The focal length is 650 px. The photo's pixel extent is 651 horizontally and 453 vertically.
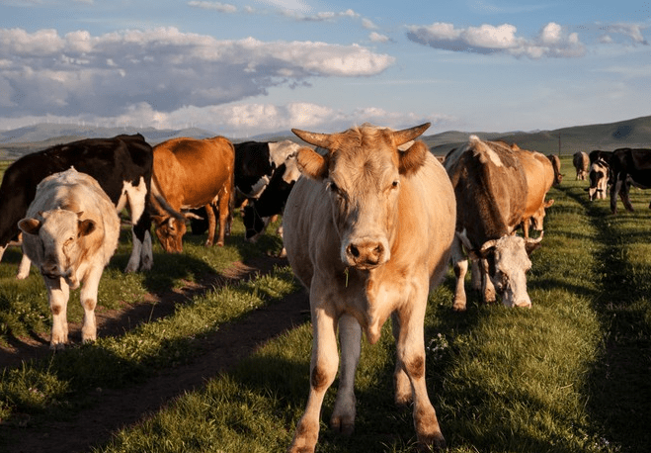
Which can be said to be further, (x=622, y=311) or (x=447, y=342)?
(x=622, y=311)

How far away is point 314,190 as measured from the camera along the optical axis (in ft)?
21.3

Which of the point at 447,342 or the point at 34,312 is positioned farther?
the point at 34,312

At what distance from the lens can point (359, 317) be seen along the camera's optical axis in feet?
17.8

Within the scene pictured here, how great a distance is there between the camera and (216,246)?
17016mm

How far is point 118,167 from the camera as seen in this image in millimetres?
13070

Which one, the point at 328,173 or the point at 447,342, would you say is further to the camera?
the point at 447,342

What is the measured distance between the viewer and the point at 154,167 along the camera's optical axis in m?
15.5

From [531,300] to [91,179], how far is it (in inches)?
282

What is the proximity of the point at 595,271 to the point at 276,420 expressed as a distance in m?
8.96

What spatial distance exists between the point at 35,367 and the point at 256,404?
3.18 metres

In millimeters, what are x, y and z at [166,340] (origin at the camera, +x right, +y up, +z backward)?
(-2179, -1563, -8953)

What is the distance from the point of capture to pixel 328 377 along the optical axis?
17.7 feet

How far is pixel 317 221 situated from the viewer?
5805mm

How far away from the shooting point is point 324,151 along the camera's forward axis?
7191 millimetres

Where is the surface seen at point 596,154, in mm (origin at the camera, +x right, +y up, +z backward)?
(15559, 4117, -37562)

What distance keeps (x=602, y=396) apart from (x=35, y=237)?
719 cm

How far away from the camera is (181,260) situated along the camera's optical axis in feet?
47.4

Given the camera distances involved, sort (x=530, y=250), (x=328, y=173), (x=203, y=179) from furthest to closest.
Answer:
1. (x=203, y=179)
2. (x=530, y=250)
3. (x=328, y=173)

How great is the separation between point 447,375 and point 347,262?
2696 mm

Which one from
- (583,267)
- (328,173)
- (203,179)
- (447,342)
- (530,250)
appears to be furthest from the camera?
(203,179)

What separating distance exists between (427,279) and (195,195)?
12.3 metres

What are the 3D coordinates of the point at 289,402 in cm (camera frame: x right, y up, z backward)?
(-34, -165, -616)
